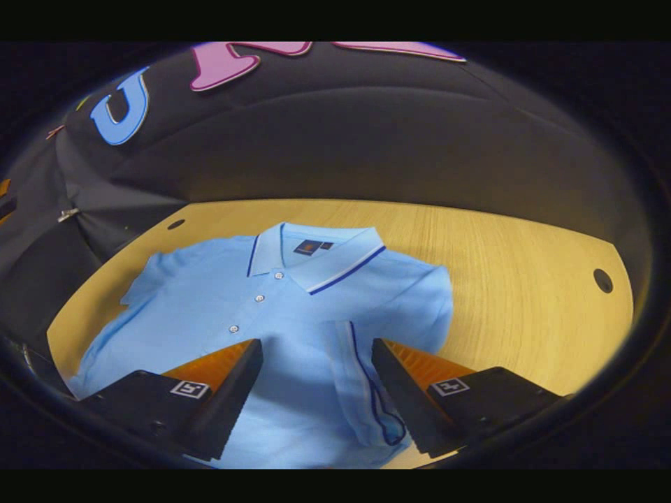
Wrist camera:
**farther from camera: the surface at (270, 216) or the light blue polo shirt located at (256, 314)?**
The surface at (270, 216)

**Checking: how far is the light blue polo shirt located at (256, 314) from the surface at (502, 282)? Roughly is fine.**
28cm

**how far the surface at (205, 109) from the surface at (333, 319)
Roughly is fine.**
40cm

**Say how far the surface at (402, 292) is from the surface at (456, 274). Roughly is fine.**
7cm

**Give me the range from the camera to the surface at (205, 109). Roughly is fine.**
25cm

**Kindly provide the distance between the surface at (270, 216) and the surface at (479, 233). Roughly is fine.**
37cm

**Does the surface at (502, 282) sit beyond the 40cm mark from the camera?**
No

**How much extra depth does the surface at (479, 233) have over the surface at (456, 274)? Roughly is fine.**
5cm

